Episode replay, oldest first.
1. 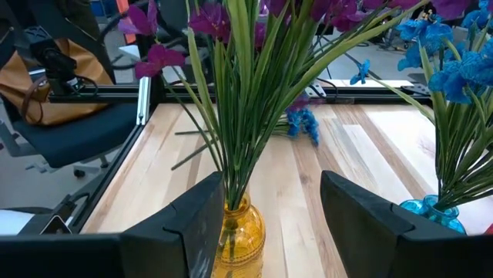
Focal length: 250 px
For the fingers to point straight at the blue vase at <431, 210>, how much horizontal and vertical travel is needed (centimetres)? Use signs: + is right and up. (17.1, -9.5)
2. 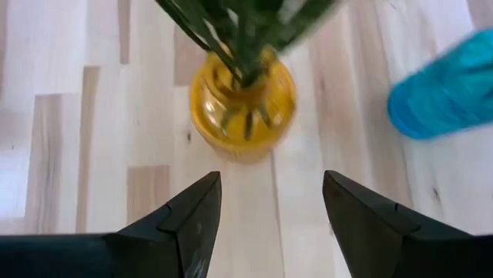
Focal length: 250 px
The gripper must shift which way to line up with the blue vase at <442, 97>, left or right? right
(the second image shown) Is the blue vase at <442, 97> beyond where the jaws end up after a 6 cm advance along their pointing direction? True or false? True.
